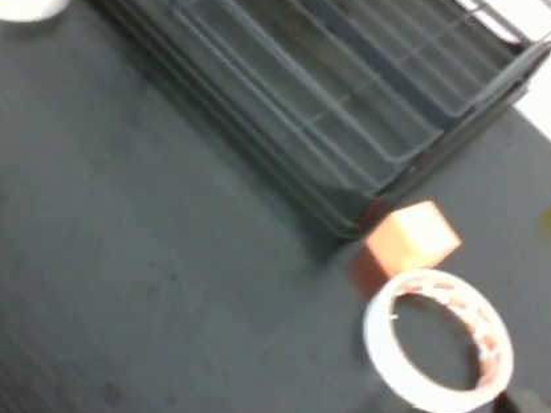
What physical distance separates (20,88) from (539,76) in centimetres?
44.8

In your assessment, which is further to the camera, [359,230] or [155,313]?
[359,230]

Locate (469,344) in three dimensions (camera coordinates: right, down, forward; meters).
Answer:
(0.127, 0.091, 0.537)

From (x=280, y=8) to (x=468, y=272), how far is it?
252mm

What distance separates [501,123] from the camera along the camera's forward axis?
683 mm

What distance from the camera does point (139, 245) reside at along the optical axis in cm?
47.6

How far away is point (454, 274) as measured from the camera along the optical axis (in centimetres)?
57.1

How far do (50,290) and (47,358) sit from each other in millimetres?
41

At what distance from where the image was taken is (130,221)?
48.3cm

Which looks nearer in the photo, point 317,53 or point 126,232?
point 126,232

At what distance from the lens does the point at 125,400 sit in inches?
16.38

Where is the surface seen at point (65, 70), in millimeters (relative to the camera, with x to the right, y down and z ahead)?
(-139, -90, 529)

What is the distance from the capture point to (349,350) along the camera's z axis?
19.47 inches

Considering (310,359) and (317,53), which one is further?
(317,53)

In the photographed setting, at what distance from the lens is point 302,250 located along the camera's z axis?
524 millimetres

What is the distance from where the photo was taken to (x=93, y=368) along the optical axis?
41.9 centimetres

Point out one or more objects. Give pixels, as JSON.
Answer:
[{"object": "tape ring", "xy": [439, 339]}]

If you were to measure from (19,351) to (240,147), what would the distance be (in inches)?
8.40
